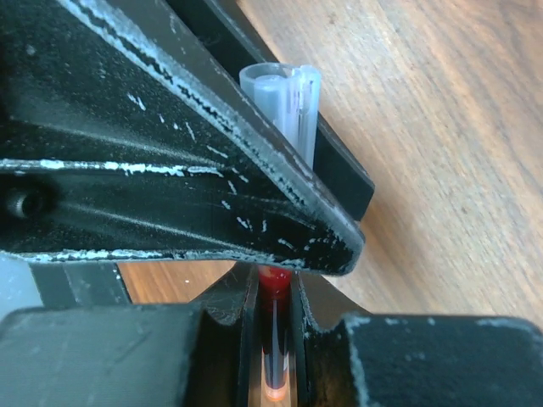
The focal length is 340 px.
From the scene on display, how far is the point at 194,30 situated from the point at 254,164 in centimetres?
3.4

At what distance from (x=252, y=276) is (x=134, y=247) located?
0.040m

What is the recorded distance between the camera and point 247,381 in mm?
76

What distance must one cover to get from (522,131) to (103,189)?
0.237 meters

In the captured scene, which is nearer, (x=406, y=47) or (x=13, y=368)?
(x=13, y=368)

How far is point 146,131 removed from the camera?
6.0 cm

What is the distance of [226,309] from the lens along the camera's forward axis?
76mm

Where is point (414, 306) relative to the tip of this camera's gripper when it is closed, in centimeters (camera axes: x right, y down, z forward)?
(9.7, 5.1, 8.4)

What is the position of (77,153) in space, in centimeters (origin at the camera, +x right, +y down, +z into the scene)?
(-3.7, -1.0, 6.2)

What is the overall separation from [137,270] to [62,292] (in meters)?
0.101

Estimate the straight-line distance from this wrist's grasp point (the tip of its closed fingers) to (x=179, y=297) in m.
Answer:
0.189

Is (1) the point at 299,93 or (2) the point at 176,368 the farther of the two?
(1) the point at 299,93

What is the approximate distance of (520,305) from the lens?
211 mm

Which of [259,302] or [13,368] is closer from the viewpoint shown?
[13,368]

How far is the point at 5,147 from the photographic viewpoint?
6.0 centimetres

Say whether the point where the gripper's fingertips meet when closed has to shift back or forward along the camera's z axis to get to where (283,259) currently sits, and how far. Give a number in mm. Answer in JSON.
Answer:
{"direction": "back", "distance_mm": 75}

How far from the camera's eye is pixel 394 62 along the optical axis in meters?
0.230

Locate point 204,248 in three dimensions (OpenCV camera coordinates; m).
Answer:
(-0.016, 0.009, 0.074)

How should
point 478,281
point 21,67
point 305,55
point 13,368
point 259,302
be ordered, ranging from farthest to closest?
point 305,55 > point 478,281 > point 259,302 > point 21,67 > point 13,368

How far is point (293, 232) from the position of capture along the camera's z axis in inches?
2.76

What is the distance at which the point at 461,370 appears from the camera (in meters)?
0.030

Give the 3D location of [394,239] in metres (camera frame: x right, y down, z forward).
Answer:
(0.082, 0.022, 0.236)

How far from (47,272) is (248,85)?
0.386 metres

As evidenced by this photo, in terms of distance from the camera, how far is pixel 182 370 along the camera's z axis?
3.8cm

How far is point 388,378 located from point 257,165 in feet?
0.134

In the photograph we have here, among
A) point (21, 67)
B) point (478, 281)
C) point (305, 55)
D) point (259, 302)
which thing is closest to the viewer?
point (21, 67)

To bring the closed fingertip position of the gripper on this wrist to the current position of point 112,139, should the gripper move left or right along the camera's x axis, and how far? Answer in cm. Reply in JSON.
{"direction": "left", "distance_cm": 3.0}
